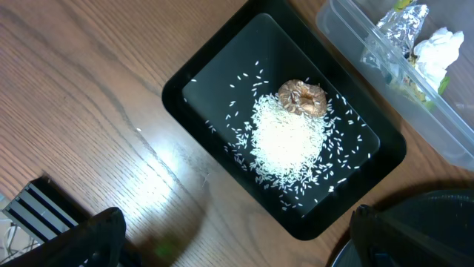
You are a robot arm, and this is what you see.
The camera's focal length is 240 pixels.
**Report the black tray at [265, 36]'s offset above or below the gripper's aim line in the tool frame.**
It's 4.8 cm up.

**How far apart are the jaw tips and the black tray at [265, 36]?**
That's about 27.1 cm.

